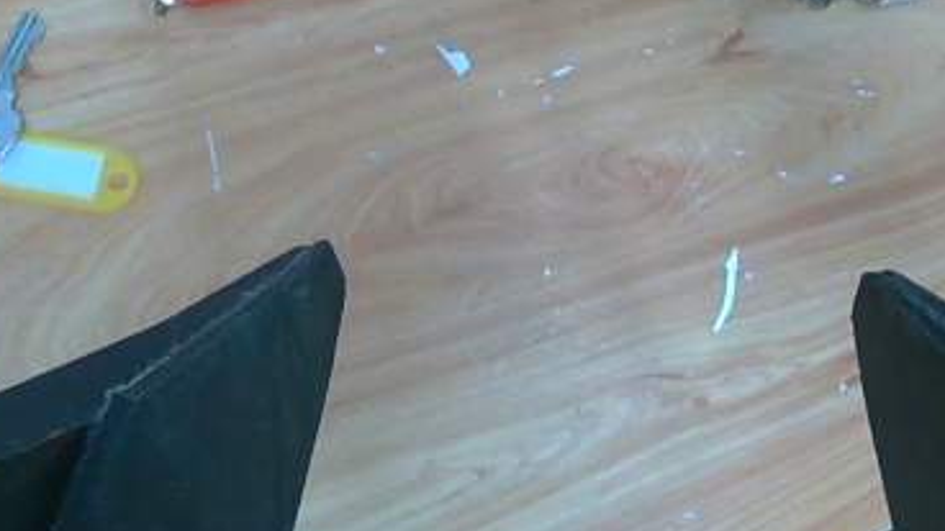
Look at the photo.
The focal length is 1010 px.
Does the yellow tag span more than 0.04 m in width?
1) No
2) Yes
1)
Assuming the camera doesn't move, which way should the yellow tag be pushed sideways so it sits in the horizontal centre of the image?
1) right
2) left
1)
